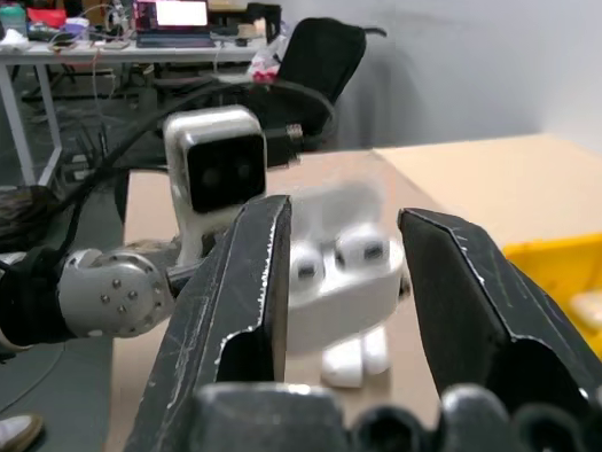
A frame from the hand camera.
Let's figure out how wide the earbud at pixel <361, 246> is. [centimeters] Roughly 1.5 centimetres.
